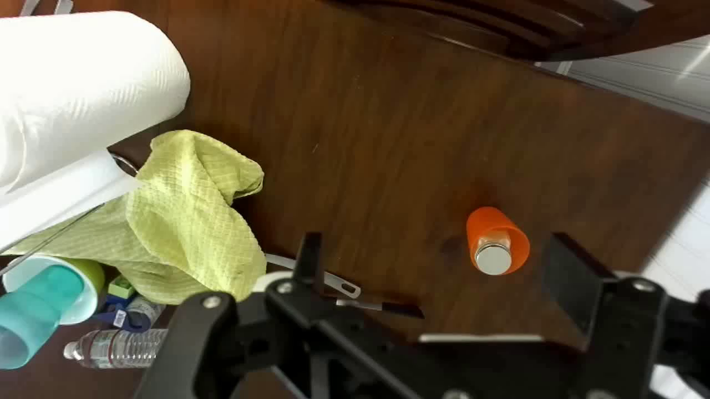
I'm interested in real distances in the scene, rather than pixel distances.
* **straight-line distance pixel (106, 100) to pixel (556, 131):** 21 inches
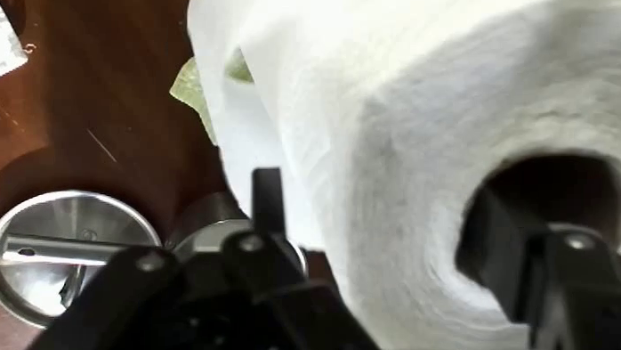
* **straight-line distance pixel (602, 242) to pixel (74, 210):** 24 inches
